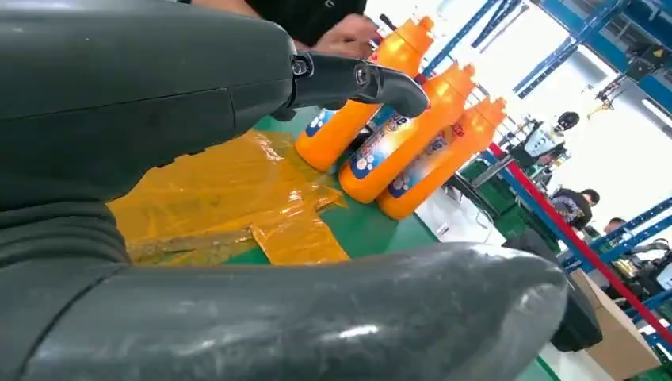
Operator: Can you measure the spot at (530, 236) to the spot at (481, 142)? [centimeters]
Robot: About 48.3cm apart.
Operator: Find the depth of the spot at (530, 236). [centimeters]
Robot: Depth: 94.7cm.
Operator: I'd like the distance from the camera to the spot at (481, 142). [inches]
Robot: About 24.2in from the camera.
